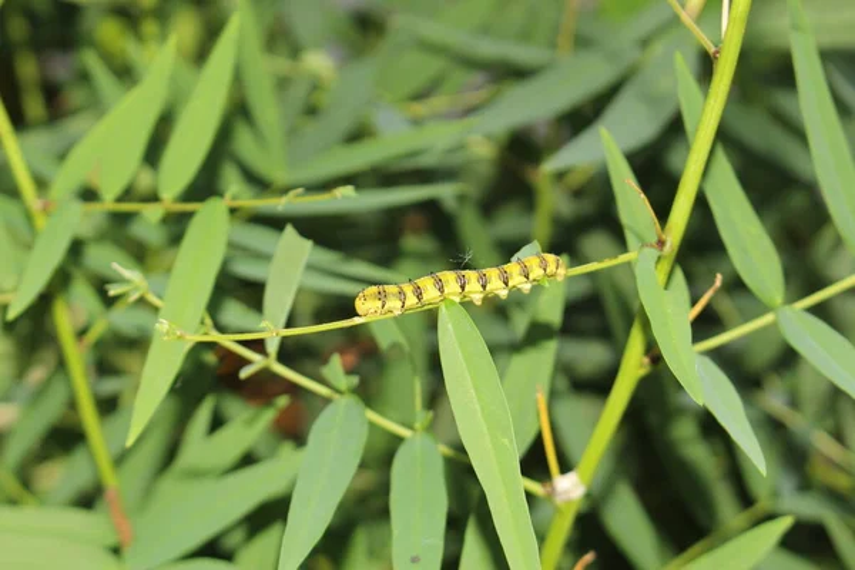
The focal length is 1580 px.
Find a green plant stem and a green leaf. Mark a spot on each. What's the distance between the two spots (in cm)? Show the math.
Green plant stem: pixel (368, 319), depth ≈ 22.4 cm
Green leaf: pixel (733, 205), depth ≈ 25.6 cm
Gap across the image ≈ 6.1 cm
Depth gap = 25.6 - 22.4 = 3.2 cm
Distance = √(gap across the image² + depth gap²) = √(6.1² + 3.2²) = 6.9 cm
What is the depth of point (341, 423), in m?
0.24
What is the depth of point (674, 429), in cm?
33.9
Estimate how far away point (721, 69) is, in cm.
22.6
